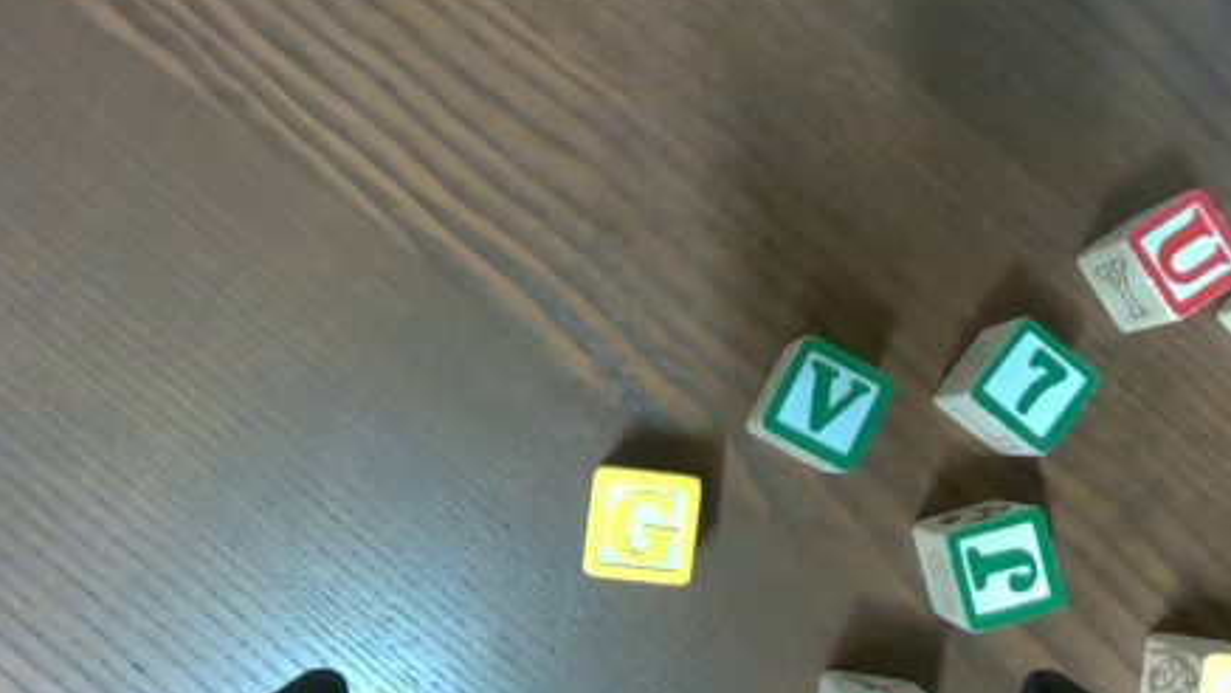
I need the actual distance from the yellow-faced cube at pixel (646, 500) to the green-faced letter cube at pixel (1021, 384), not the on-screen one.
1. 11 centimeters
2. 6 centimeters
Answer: 1
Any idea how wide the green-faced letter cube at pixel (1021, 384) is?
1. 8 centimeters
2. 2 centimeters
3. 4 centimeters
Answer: 3
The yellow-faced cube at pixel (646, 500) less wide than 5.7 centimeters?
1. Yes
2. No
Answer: 1
